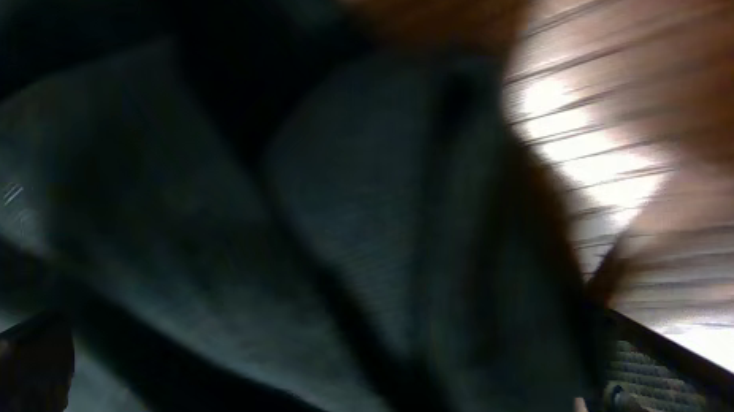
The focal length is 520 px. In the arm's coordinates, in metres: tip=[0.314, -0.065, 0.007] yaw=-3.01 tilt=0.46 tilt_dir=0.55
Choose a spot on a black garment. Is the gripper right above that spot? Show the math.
Black garment: at (284, 232)
Spot straight below the gripper: (331, 327)
Offset right in the picture ≈ -0.011 m
Offset up in the picture ≈ 0.017 m
Picture right, in the arm's axes = (cos(yaw), sin(yaw)) = (cos(-3.01), sin(-3.01)) = (-0.991, -0.131)
Picture up, in the arm's axes = (-sin(yaw), cos(yaw)) = (0.131, -0.991)
Move = offset right · picture right + offset up · picture up = -0.011 · (-0.991, -0.131) + 0.017 · (0.131, -0.991) = (0.013, -0.015) m
Goal = tip + move = (0.314, -0.065) + (0.013, -0.015) = (0.327, -0.080) m
Length of the move = √(0.013² + (-0.015)²) = 0.01985 m
Lined up (within 0.02 m)? 0.01985 < 0.02, so yes
